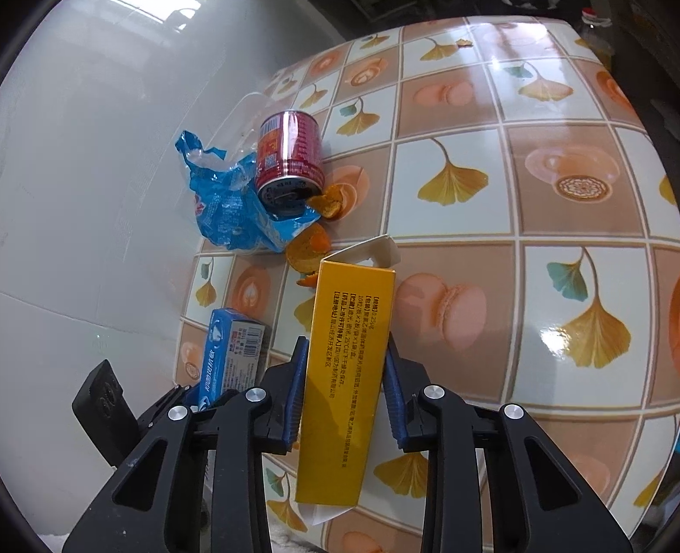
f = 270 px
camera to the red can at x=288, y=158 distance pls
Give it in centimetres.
Maybe 20.2 cm.

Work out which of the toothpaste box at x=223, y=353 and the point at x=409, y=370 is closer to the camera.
The point at x=409, y=370, I think.

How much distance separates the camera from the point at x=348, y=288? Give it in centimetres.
10.2 cm or so.

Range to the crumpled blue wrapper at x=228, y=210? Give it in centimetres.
20.7 cm, roughly.

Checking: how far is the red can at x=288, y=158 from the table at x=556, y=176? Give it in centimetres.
Best guess: 20.2 cm.

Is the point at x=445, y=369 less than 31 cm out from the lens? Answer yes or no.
yes

